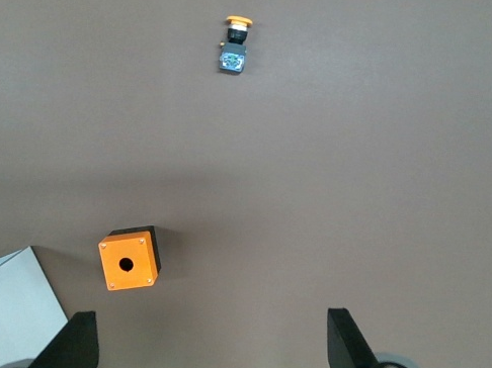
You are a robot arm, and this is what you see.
Operator: Gripper needs to go left or right to reach the orange box at (x=129, y=251)? Return JSON.
Robot: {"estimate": "left"}
Operator: Along the gripper's pointing direction, how far is the fingertip plane from the orange box at (x=129, y=251) (centimetres)? Return JSON.
Robot: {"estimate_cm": 40.9}
